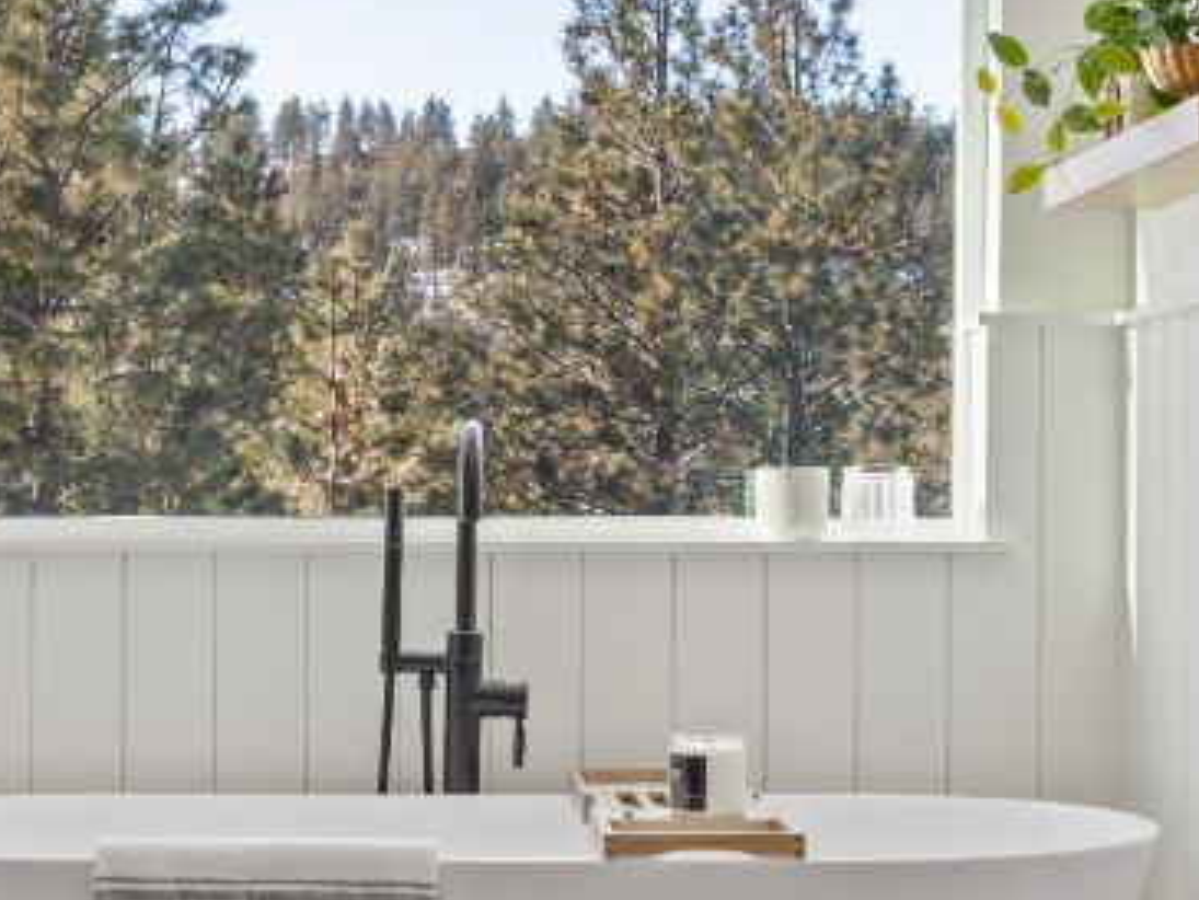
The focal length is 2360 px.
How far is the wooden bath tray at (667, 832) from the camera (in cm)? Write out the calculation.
Endpoints: (586, 827), (797, 827)
Physical span ~ 28.4 cm
Span in the image = 797 - 586 = 211 px
Depth = focal length * physical span / span in the image = 2360 * 28.4 / 211 = 317.6 cm
